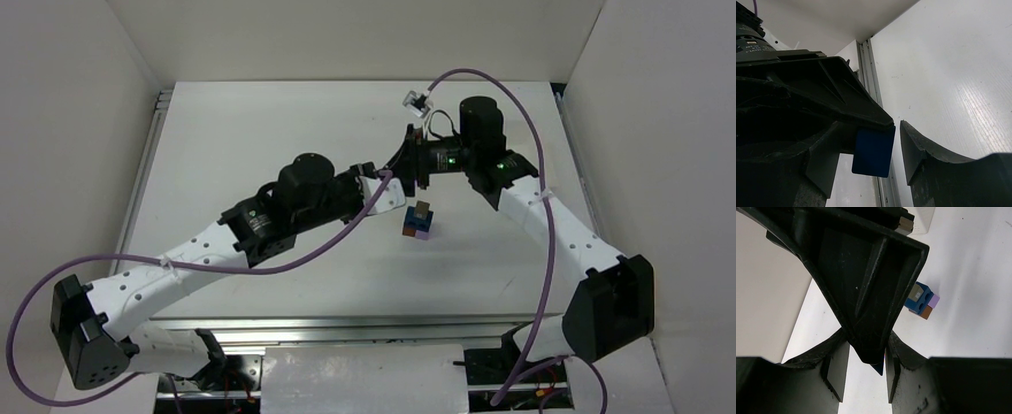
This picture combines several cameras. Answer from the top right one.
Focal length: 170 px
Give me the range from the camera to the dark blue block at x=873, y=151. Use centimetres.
Close to 13.1 cm.

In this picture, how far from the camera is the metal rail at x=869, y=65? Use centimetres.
Roughly 64.6 cm.

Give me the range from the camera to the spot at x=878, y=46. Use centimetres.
Approximately 66.5 cm.

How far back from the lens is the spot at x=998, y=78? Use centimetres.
It's about 36.0 cm away.

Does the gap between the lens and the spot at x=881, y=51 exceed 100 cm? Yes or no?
no

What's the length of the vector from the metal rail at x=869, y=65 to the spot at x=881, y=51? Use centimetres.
They're about 6.4 cm apart.

